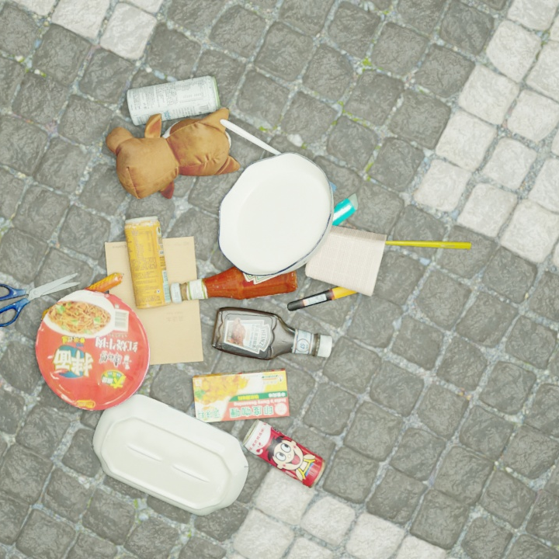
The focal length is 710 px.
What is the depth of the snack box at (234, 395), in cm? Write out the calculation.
Opposite edges: (194, 400), (288, 394)
True span ≈ 15.7 cm
Span in pixels = √((288 - 194)² + (400 - 394)²) = 94 px
Depth = focal length · true span / span in pixels = 710 · 15.7 / 94 = 118.6 cm
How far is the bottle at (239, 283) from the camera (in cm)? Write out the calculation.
Opposite edges: (169, 285), (297, 279)
True span ≈ 20.8 cm
Span in pixels = √((297 - 169)² + (285 - 279)²) = 128 px
Depth = focal length · true span / span in pixels = 710 · 20.8 / 128 = 115.4 cm
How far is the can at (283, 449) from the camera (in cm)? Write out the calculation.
Opposite edges: (248, 430), (320, 475)
True span ≈ 14.1 cm
Span in pixels = √((320 - 248)² + (475 - 430)²) = 85 px
Depth = focal length · true span / span in pixels = 710 · 14.1 / 85 = 117.8 cm
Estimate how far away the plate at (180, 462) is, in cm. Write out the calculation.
Opposite edges: (98, 421), (243, 487)
True span ≈ 26.4 cm
Span in pixels = √((243 - 98)² + (487 - 421)²) = 159 px
Depth = focal length · true span / span in pixels = 710 · 26.4 / 159 = 117.9 cm
